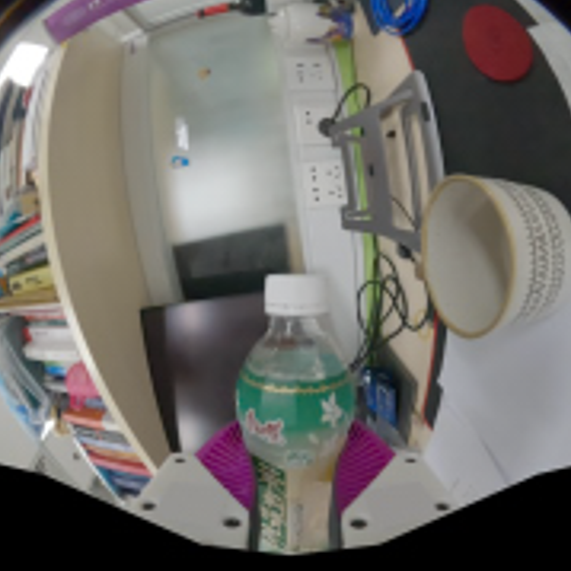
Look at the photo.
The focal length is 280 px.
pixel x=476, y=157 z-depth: 7.3 inches
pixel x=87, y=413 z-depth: 17.1 inches
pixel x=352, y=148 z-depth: 16.3 inches
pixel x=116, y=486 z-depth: 19.7 inches
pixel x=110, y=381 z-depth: 13.4 inches
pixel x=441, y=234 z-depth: 6.2 inches
